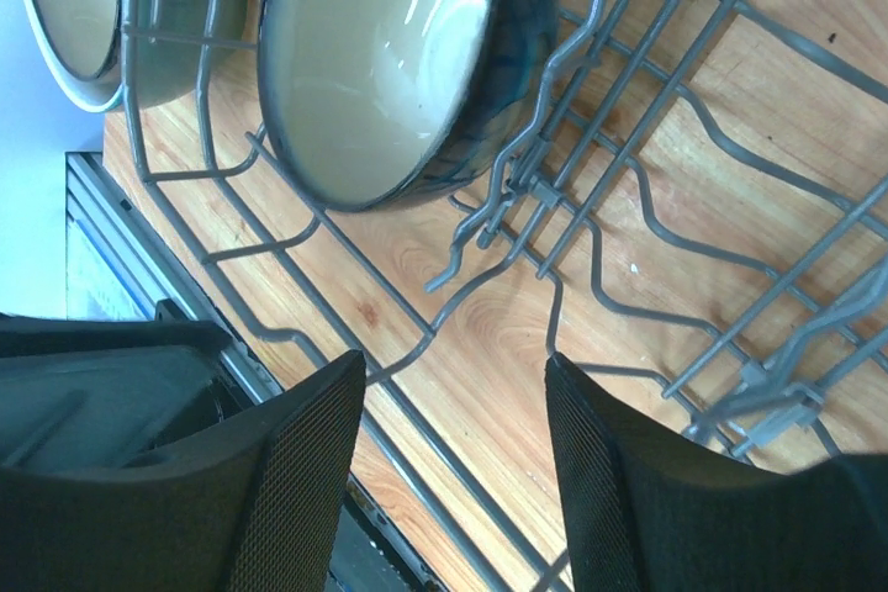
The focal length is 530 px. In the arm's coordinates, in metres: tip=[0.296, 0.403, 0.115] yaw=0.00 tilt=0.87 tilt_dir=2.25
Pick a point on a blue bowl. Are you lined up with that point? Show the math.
Blue bowl: at (517, 43)
Spot straight below the gripper: (593, 299)
Offset right in the picture: about 0.011 m (as if seen from straight overhead; perspective puts the point's pixel left of the landing spot)
Offset up in the picture: about 0.084 m
Picture right, in the arm's axes = (cos(yaw), sin(yaw)) = (cos(0.00), sin(0.00)) = (1.000, 0.000)
Picture up, in the arm's axes = (-sin(yaw), cos(yaw)) = (0.000, 1.000)
Move = offset right * picture right + offset up * picture up = 0.011 * (1.000, 0.000) + 0.084 * (0.000, 1.000) = (0.011, 0.084) m
New position = tip + move = (0.296, 0.403) + (0.011, 0.084) = (0.307, 0.487) m
Length of the move = sqrt(0.011^2 + 0.084^2) = 0.085 m
Lined up (within 0.02 m)? 0.085 >= 0.02, so no
